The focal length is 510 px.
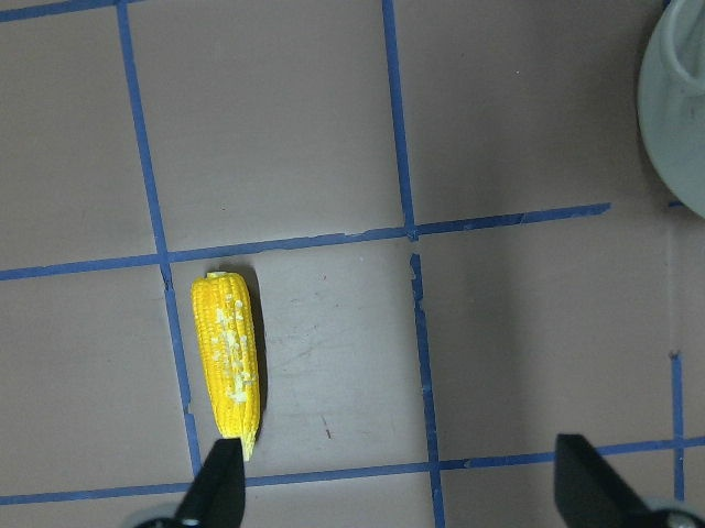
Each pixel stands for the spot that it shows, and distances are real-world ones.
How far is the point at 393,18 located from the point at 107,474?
0.531m

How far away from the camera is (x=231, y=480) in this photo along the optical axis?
13.2 centimetres

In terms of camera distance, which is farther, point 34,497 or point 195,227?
point 34,497

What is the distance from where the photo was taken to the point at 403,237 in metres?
0.482

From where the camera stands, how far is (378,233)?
482 mm

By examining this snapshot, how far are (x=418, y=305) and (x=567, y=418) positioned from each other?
18.7cm

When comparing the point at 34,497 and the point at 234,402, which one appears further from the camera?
the point at 34,497

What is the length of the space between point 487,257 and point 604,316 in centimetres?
12.5

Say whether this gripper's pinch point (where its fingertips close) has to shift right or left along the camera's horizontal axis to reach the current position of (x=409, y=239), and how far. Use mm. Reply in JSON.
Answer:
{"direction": "right", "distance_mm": 38}

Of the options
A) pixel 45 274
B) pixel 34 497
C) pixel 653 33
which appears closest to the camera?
pixel 653 33

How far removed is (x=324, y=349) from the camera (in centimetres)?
50.1

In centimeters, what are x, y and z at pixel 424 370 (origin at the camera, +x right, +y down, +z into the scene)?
(6.8, 10.2, 50.0)

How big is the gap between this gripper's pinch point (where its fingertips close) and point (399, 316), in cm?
33.5

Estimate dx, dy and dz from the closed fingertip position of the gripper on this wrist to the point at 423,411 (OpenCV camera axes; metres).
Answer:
(0.055, 0.087, 0.346)

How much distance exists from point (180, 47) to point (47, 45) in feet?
0.405

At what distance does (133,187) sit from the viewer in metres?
0.484

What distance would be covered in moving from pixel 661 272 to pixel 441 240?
0.208 metres

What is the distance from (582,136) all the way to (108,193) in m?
0.443

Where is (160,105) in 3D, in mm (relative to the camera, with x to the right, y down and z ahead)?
(-180, -149, 472)

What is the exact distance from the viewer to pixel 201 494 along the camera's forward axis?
0.379ft

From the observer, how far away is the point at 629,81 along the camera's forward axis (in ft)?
1.491

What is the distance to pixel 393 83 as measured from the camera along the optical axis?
18.17 inches

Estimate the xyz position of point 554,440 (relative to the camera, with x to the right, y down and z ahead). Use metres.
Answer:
(0.203, 0.178, 0.520)

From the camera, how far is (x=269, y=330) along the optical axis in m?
0.501

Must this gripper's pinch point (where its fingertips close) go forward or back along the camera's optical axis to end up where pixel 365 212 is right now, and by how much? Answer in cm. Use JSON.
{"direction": "forward", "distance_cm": 32.0}

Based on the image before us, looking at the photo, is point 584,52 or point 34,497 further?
point 34,497

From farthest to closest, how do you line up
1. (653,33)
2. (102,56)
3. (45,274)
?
(45,274), (102,56), (653,33)
